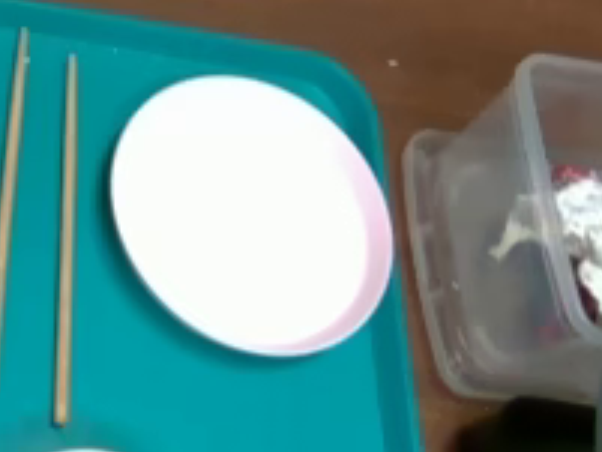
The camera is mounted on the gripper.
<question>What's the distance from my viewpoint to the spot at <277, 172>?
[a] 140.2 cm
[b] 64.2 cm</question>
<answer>b</answer>
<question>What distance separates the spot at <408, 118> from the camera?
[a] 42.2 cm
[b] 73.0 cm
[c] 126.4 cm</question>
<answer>b</answer>
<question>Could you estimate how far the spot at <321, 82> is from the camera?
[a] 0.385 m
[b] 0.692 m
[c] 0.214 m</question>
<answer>b</answer>
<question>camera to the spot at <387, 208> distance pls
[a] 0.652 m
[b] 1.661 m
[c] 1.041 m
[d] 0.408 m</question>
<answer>a</answer>
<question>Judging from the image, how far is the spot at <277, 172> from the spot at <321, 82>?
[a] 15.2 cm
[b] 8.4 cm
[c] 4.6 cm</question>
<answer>b</answer>
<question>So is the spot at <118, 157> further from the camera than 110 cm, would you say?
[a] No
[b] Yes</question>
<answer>a</answer>
